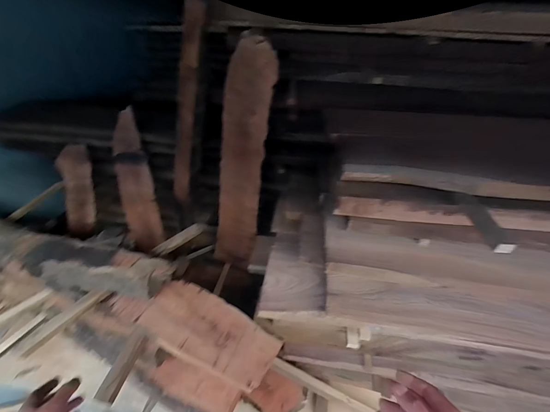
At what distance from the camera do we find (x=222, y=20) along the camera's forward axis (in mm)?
1036

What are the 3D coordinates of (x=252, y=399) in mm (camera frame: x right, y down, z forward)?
(-86, 745, 1053)

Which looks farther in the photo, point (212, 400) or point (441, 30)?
point (441, 30)

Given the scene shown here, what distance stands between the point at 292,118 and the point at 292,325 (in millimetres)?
845

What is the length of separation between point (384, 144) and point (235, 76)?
0.616 meters

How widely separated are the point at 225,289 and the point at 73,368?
68.8 centimetres

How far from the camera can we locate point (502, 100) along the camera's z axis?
1.032 m

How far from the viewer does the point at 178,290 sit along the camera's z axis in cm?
91.0

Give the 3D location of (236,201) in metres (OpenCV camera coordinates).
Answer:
(-0.183, -0.021, 1.302)

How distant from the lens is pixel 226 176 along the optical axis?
1.258 m

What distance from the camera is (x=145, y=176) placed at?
141.0 cm

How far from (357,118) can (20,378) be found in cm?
179.0

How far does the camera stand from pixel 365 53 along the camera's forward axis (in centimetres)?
102.4

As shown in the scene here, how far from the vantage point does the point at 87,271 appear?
88.0 centimetres

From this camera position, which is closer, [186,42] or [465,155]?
[465,155]

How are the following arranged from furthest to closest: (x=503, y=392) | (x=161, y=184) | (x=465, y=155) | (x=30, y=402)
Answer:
(x=161, y=184)
(x=503, y=392)
(x=465, y=155)
(x=30, y=402)

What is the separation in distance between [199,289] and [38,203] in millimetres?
1106

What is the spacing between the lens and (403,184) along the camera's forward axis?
69.4 cm

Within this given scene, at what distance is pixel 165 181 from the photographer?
4.836 ft

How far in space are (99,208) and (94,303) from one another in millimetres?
943

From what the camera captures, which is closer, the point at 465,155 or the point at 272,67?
the point at 465,155

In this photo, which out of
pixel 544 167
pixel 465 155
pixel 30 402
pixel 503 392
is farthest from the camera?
pixel 503 392

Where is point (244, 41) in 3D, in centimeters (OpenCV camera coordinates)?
(-11.2, -59.9, 99.9)
